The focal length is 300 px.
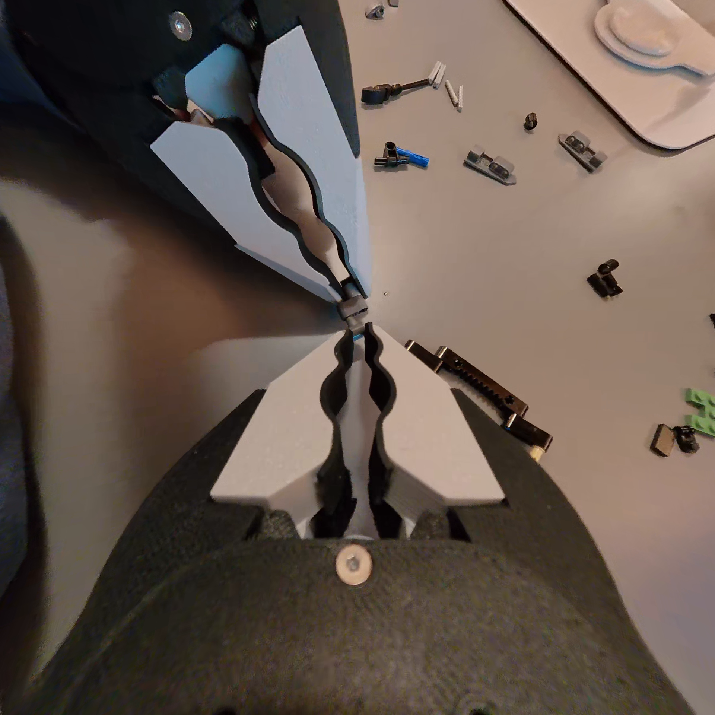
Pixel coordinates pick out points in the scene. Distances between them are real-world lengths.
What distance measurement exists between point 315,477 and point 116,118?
5.16 inches

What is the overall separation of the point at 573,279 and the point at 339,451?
19.8cm

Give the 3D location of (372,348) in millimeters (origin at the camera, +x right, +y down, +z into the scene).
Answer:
(6, -4, 122)

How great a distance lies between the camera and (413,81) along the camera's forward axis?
8.96 inches

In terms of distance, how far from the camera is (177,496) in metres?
0.06

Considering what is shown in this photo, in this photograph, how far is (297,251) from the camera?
135 mm

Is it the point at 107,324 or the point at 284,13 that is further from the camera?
the point at 107,324

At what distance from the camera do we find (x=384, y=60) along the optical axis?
23.7 cm

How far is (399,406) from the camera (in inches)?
3.41

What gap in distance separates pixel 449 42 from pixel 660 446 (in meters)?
0.34

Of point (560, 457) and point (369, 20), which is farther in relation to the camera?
point (369, 20)

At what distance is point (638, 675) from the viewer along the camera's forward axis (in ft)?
0.14

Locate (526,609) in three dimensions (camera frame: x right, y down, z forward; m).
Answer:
(0.025, 0.038, 0.045)

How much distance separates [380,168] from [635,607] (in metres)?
0.28

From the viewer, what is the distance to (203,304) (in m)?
0.16

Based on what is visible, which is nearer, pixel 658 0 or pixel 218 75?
pixel 218 75

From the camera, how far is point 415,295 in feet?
0.58

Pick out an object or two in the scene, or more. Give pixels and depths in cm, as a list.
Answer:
- blue pin (419, 159): 20.3 cm
